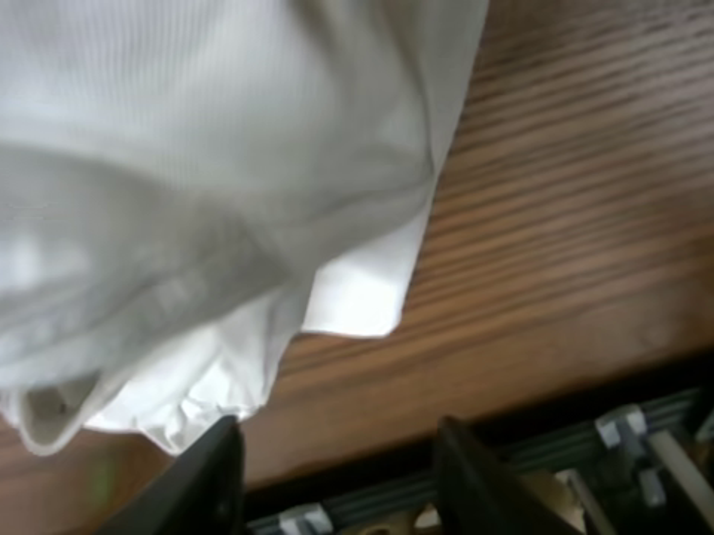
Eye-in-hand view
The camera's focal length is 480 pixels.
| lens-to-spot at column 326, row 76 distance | 13 cm |
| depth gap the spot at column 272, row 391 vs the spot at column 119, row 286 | 8 cm |
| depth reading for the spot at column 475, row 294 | 21 cm |
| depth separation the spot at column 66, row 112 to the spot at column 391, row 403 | 14 cm |
